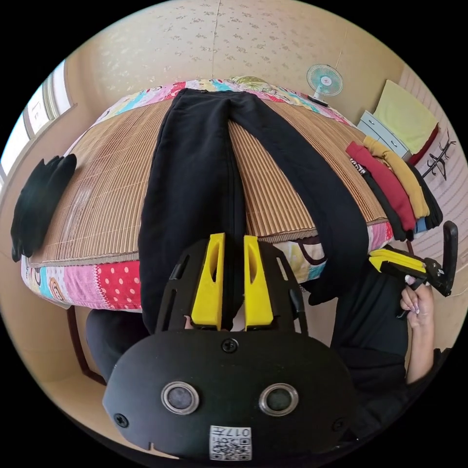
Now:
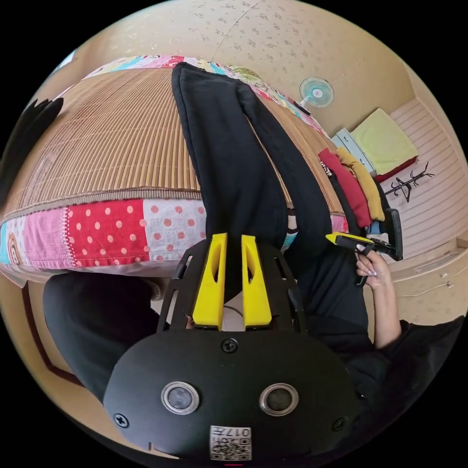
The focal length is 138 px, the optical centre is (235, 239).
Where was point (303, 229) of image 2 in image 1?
[332, 255]
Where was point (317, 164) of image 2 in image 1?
[346, 163]
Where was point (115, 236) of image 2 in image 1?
[136, 289]
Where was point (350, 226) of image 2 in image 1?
[395, 231]
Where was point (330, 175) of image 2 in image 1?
[364, 173]
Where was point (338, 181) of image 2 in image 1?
[374, 178]
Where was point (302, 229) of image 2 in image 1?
[331, 256]
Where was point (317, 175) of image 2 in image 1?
[348, 178]
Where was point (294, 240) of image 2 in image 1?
[322, 270]
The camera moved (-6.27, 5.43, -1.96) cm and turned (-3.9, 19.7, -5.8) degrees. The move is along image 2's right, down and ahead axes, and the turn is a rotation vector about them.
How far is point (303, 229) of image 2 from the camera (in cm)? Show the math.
Match in image 1: (332, 255)
Lens distortion: too large to triangulate
Estimated depth ≈ 29.5 cm
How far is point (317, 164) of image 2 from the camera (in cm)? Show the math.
Match in image 1: (346, 163)
Lens distortion: too large to triangulate
Estimated depth ≈ 50.1 cm
